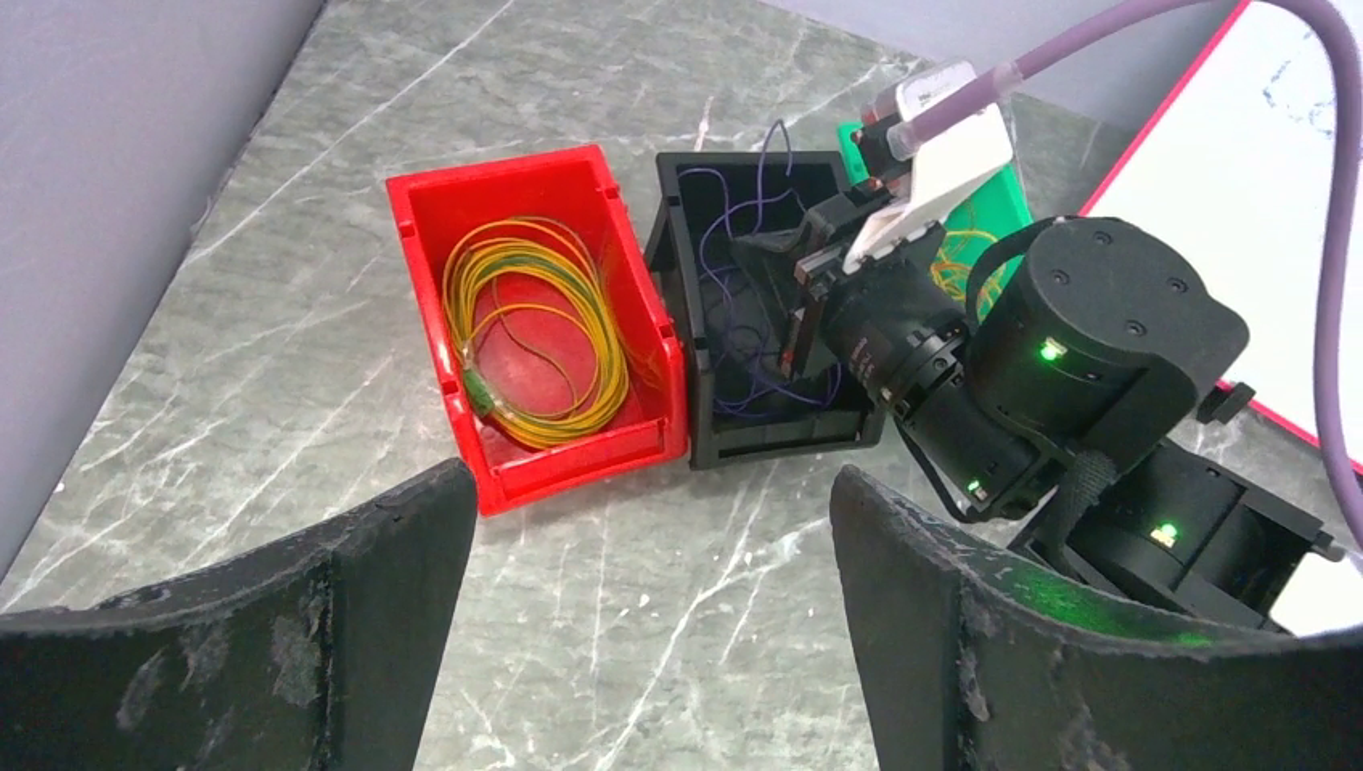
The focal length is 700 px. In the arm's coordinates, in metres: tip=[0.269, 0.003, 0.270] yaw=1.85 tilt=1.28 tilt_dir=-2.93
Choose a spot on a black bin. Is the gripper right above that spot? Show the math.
Black bin: pixel (820, 418)
Where the gripper would land: (564, 594)
Error right in the picture ≈ 0.138 m
Error up in the picture ≈ 0.101 m
Picture right, in the arm's axes = (cos(yaw), sin(yaw)) = (cos(1.85), sin(1.85)) = (-0.276, 0.961)
Picture up, in the arm's axes = (-sin(yaw), cos(yaw)) = (-0.961, -0.276)
Move = error right × picture right + error up × picture up = 0.138 × (-0.276, 0.961) + 0.101 × (-0.961, -0.276) = (-0.135, 0.105) m
Target = tip + move = (0.269, 0.003) + (-0.135, 0.105) = (0.134, 0.108) m
Distance to move = √((-0.135)² + 0.105²) = 0.171 m
Lined up (within 0.02 m)? 0.171 ≥ 0.02, so no
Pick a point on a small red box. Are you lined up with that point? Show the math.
Small red box: pixel (555, 185)
Where the gripper would land: (564, 594)
Error right in the picture ≈ -0.028 m
Error up in the picture ≈ 0.222 m
Picture right, in the arm's axes = (cos(yaw), sin(yaw)) = (cos(1.85), sin(1.85)) = (-0.276, 0.961)
Picture up, in the arm's axes = (-sin(yaw), cos(yaw)) = (-0.961, -0.276)
Move = error right × picture right + error up × picture up = -0.028 × (-0.276, 0.961) + 0.222 × (-0.961, -0.276) = (-0.206, -0.088) m
Target = tip + move = (0.269, 0.003) + (-0.206, -0.088) = (0.063, -0.085) m
Distance to move = √((-0.206)² + (-0.088)²) = 0.224 m
Lined up (within 0.02 m)? 0.224 ≥ 0.02, so no
